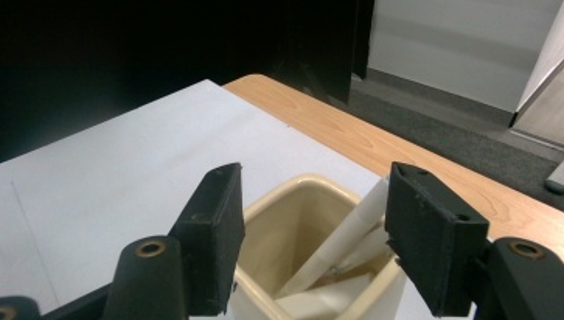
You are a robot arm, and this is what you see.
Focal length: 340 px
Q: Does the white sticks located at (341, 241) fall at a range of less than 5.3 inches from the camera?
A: No.
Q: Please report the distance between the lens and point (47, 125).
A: 27.0 inches.
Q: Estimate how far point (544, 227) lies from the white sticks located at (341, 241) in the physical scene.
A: 10.1 inches.
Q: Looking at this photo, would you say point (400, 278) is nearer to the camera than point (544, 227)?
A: Yes.
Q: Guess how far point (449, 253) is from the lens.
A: 2.8 inches.
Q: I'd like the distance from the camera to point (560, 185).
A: 45.1 inches.
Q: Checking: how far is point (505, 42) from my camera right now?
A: 51.7 inches.
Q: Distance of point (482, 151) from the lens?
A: 53.6 inches.
